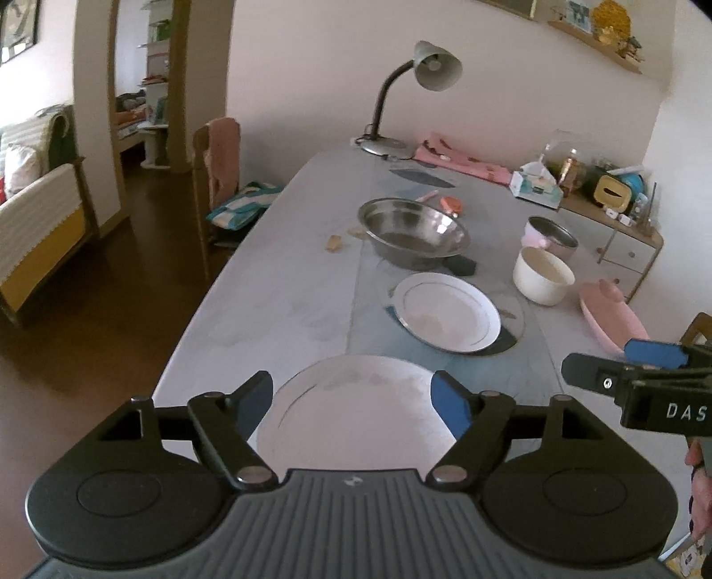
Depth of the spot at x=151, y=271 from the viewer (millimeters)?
1531 mm
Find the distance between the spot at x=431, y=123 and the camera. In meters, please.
1.140 m
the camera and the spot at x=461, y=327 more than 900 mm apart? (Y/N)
N
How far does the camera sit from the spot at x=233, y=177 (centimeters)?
119.8 cm
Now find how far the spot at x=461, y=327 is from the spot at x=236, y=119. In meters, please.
1.260 m
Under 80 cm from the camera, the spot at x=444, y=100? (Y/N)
N
